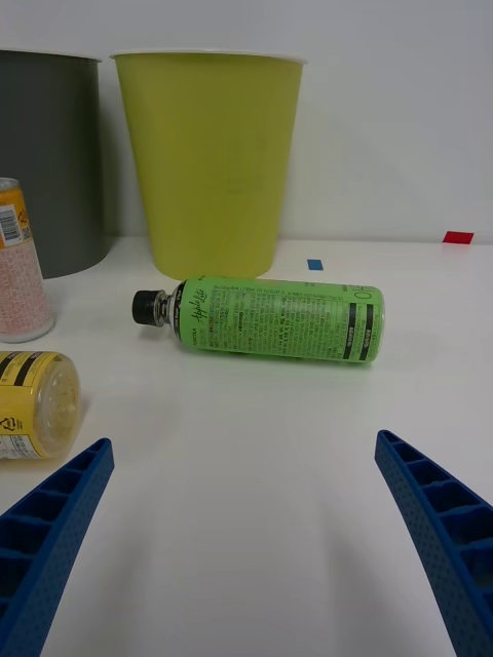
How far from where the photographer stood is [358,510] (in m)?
0.224

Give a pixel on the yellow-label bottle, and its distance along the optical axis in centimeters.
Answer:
[34,402], 21.6 centimeters

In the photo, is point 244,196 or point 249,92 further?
point 244,196

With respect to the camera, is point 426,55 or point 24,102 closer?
point 24,102

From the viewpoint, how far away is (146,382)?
31.7 centimetres

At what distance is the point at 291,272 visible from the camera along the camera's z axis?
1.682 feet

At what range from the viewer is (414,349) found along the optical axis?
366 mm

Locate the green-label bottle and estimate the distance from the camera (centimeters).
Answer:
[270,317], 31.3 centimeters

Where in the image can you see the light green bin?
[210, 160]

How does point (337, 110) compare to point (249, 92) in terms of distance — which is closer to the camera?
point (249, 92)

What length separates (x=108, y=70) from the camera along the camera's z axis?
499 mm

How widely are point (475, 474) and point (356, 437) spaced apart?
0.240 ft

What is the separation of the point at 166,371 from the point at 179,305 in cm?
5.5

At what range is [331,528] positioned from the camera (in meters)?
0.215

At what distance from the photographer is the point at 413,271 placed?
20.63 inches

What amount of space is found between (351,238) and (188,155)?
1.061ft

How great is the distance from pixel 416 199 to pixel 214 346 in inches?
17.06

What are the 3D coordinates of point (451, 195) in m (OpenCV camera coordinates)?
(0.304, -0.197, 0.589)

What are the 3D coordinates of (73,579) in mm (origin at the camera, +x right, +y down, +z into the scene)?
(-81, 119, 189)

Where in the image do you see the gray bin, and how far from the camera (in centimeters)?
(46, 160), 42.0 centimeters

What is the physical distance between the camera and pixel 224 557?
20.0 centimetres

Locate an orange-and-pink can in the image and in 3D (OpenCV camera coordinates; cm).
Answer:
(22, 272), at (-18.6, -4.7, 33.3)
